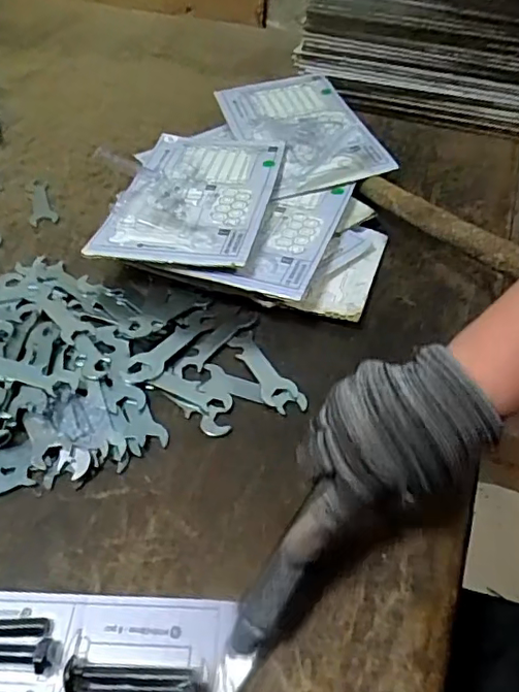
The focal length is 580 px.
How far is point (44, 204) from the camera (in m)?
0.640
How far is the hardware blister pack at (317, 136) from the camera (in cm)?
67.9
